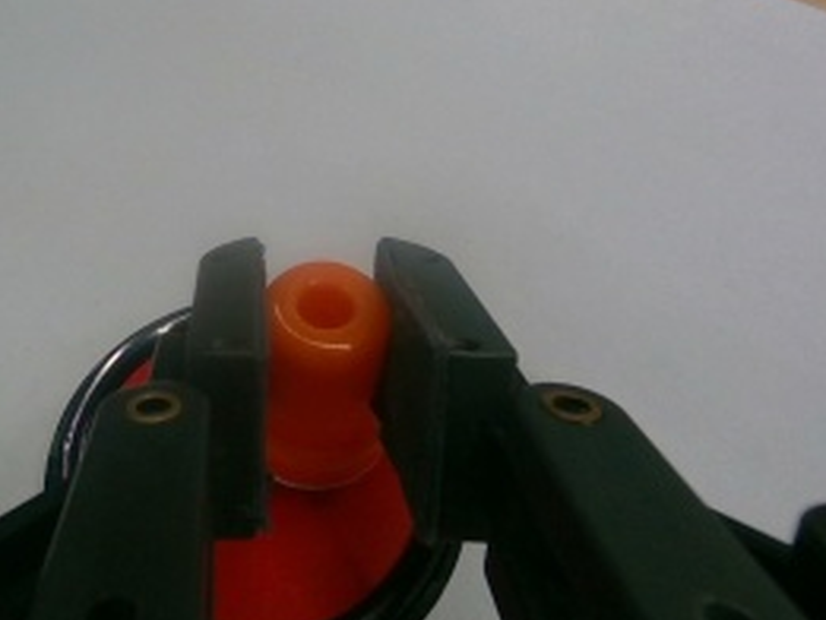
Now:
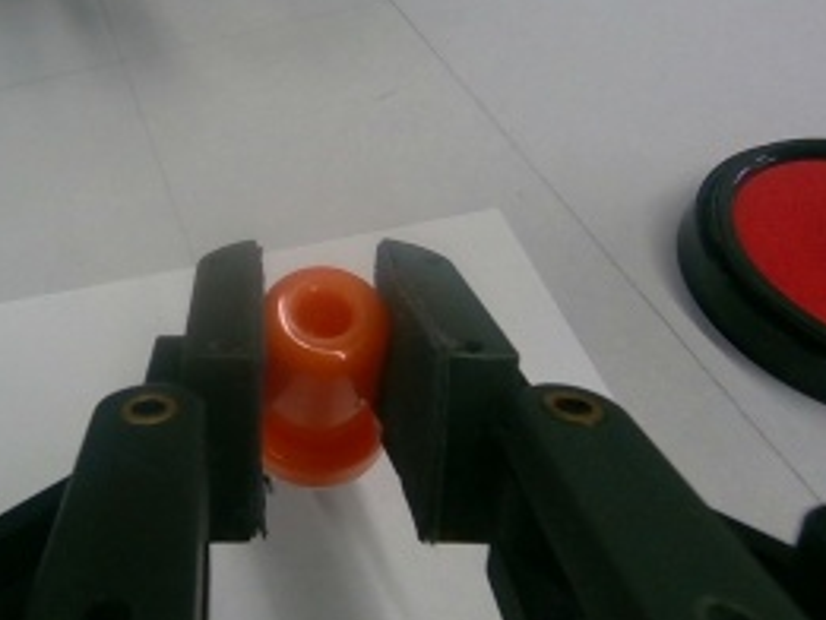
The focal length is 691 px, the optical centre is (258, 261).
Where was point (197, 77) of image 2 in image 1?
out of view
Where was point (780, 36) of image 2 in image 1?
[260, 142]
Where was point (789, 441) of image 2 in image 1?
out of view
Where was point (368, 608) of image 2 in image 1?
out of view
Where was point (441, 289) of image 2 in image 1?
on the gripper
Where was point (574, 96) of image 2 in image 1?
[6, 265]
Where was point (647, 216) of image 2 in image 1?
[45, 431]
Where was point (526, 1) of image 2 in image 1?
out of view
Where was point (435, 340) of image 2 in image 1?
on the gripper
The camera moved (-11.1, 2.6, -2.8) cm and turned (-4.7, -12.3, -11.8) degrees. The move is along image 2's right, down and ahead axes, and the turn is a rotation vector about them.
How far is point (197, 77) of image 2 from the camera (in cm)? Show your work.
Match in image 1: out of view, so can't triangulate
Depth by eye ≈ 20.9 cm
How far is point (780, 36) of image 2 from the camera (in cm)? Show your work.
Match in image 1: (260, 142)
Lens distortion: small
Corrected for the turn = (260, 142) rotated by (4.7, 12.3, 11.8) degrees = (443, 97)
Shift in x = 443 - 780 = -337 px
Pixels from centre = 443 - 258 = 185 px
Depth = (focal length · move right - pixels from centre · move ahead) / shift = (691 · (-11.1) - 185 · (-2.8)) / (-337) = (-7670.1 - (-518)) / (-337) = -7152.1 / (-337) = 21.2 cm
